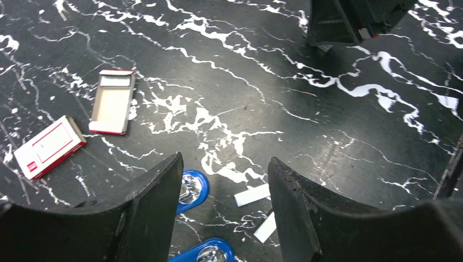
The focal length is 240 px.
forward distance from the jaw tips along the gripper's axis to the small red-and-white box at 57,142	7.5 centimetres
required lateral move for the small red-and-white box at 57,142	left
